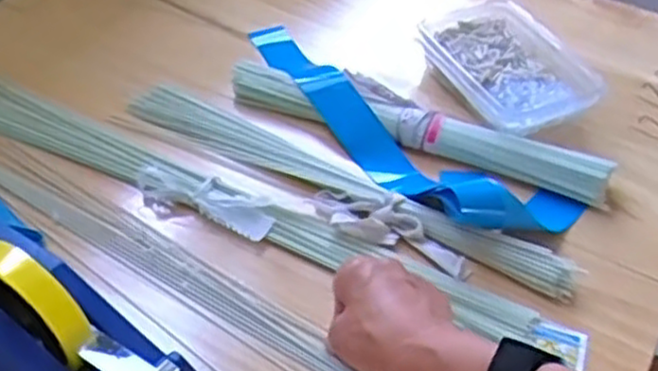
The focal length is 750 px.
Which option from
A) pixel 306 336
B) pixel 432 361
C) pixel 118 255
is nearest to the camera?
pixel 432 361

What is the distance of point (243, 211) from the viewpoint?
621mm

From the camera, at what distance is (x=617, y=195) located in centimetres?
65.5

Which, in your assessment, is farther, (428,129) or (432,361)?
(428,129)

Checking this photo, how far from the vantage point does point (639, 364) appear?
53.3 centimetres

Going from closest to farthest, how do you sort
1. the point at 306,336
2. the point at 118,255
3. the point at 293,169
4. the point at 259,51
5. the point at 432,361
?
the point at 432,361
the point at 306,336
the point at 118,255
the point at 293,169
the point at 259,51

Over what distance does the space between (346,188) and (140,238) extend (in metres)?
0.175

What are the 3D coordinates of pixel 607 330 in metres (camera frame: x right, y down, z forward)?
(0.206, 0.107, 0.553)

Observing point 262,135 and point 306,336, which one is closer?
point 306,336

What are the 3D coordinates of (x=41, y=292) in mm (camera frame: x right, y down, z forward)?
(-164, 61, 429)

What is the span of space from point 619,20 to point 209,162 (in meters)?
0.498

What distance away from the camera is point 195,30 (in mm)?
836

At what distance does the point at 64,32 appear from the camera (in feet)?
2.729

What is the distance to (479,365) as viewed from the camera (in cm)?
39.9

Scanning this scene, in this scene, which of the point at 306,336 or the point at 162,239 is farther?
the point at 162,239

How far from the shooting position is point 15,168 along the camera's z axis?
26.46 inches

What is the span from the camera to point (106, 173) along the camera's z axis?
2.179 ft

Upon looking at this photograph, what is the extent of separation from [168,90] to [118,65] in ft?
0.279

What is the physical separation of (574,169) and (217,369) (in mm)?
342

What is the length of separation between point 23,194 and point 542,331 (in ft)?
1.444

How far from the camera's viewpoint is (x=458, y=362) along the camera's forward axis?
405 millimetres

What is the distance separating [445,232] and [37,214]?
1.109ft

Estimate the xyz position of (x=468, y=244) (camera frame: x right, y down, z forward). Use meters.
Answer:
(0.111, 0.047, 0.598)
